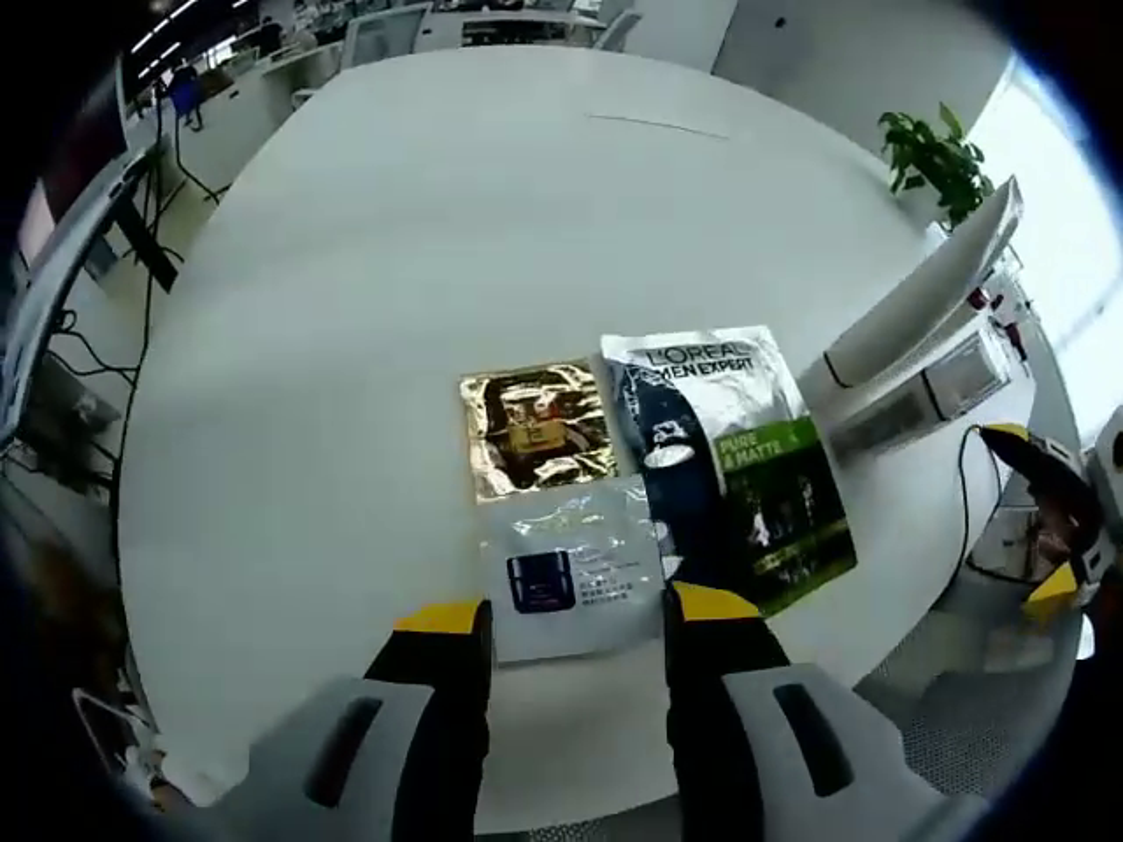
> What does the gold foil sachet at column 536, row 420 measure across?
0.063 m
